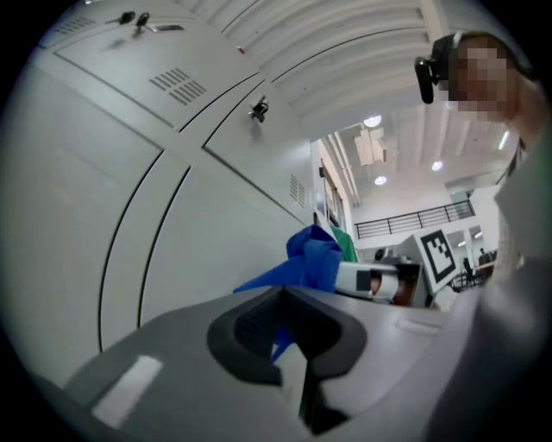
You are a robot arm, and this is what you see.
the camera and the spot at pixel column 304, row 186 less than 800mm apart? Yes
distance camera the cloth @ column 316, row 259 About 111mm
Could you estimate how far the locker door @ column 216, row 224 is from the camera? About 130mm
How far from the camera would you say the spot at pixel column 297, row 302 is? About 85mm
